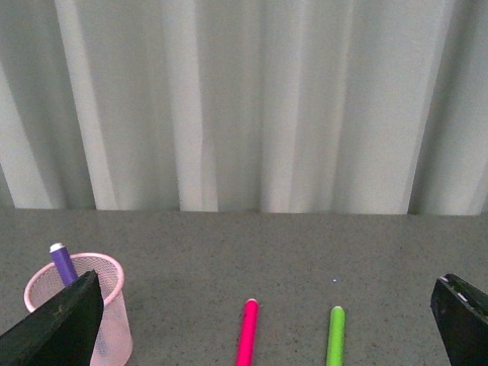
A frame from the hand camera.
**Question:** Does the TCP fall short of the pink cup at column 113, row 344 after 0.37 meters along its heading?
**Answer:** Nope.

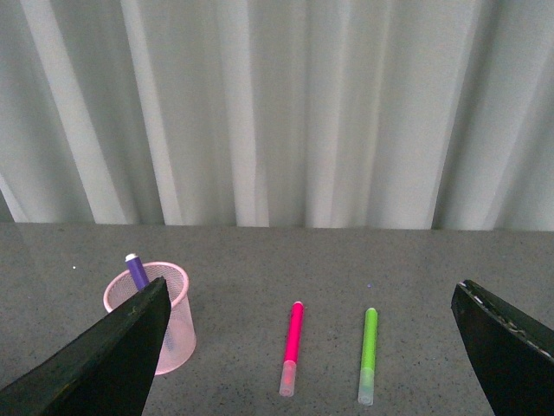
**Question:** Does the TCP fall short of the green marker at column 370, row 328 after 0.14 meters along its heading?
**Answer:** Yep.

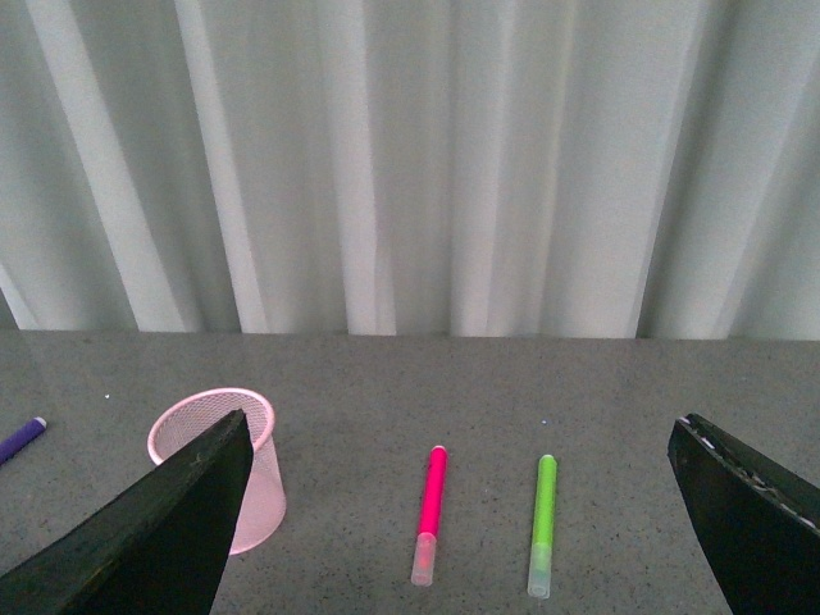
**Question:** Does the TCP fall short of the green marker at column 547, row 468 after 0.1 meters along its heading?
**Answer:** Yep.

